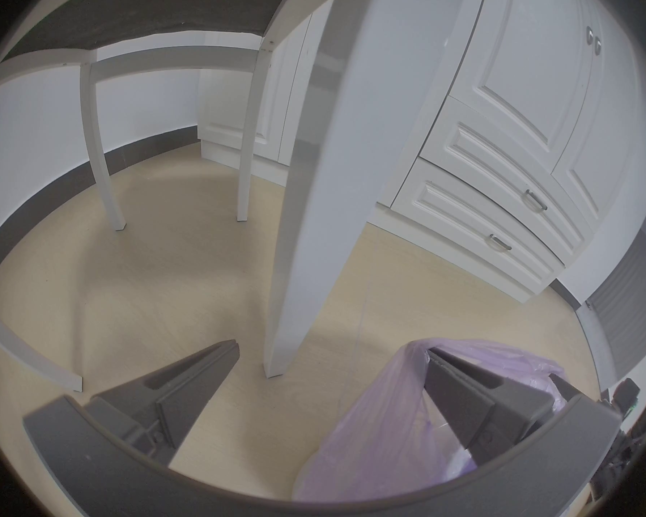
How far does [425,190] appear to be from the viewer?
0.491 m

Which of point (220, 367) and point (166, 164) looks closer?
point (220, 367)

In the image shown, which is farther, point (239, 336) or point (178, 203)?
point (178, 203)

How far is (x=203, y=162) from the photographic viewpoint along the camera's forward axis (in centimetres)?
63.2

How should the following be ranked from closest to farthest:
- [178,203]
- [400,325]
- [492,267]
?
[400,325] → [178,203] → [492,267]

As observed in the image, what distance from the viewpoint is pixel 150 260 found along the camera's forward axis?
0.981 feet

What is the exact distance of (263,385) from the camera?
9.15 inches

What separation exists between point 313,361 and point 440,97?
0.641 m

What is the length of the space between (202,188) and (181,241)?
253 millimetres

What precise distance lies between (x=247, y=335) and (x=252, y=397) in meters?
0.096

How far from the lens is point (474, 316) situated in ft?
1.489

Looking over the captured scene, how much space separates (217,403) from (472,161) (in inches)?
29.01

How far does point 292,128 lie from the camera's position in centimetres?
49.0

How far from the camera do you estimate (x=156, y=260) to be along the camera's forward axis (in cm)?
30.4

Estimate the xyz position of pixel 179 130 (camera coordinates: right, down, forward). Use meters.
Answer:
(-0.680, -0.605, 0.634)

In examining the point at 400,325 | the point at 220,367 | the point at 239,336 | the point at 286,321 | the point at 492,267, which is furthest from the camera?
the point at 492,267

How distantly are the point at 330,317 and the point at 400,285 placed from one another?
8.81 inches

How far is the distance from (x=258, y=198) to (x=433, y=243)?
1.975 feet

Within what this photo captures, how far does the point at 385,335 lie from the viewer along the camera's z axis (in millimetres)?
347

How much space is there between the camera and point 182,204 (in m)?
0.437

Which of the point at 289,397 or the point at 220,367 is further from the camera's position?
the point at 289,397

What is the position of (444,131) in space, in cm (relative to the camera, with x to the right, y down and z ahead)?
(31.5, -32.3, 37.0)

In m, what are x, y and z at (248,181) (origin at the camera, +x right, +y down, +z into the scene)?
(-0.169, -0.174, 0.389)
